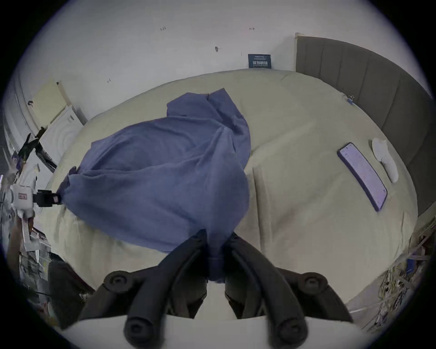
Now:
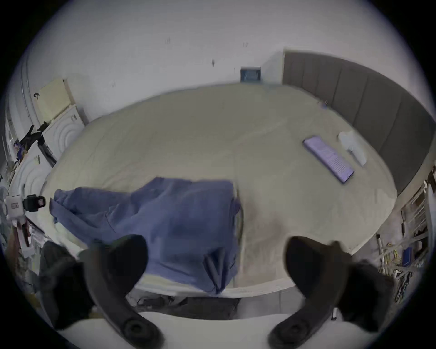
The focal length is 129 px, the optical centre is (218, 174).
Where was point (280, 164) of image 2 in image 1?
[318, 190]
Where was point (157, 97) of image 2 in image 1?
[157, 90]
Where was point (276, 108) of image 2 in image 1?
[299, 101]
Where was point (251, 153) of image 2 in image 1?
[283, 173]
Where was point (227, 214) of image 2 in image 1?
moved
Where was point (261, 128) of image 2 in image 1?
[289, 132]
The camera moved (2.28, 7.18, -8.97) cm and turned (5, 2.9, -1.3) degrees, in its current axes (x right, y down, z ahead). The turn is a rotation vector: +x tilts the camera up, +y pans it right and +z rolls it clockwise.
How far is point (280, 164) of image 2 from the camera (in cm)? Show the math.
Same point in image 1: (318, 190)
Lens distortion: too large to triangulate
Depth ≈ 27.6 cm
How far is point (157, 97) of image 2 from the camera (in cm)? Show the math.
Same point in image 1: (157, 90)
Lens distortion: too large to triangulate
Depth ≈ 92.3 cm
